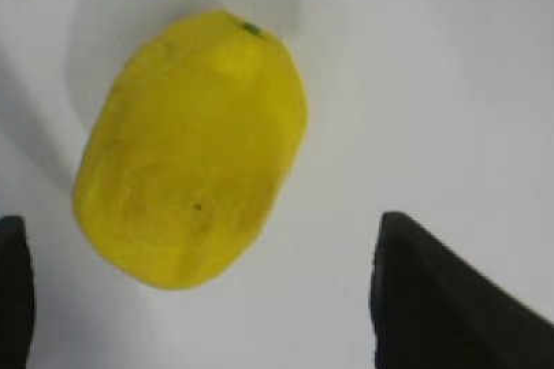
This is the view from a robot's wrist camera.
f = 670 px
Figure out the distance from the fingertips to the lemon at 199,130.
1.2 in
